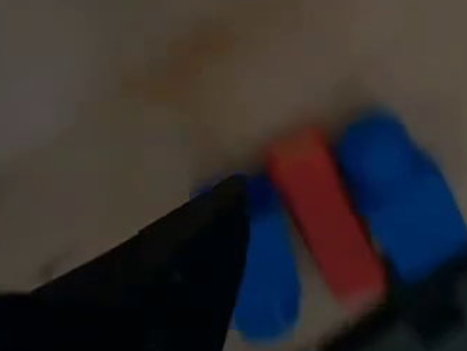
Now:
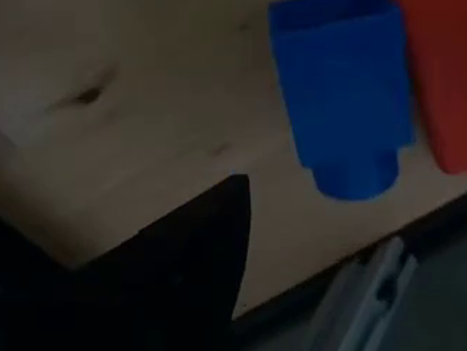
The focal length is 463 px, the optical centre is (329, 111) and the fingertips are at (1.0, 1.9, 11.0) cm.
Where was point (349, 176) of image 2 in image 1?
[263, 319]
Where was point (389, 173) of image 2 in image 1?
[292, 314]
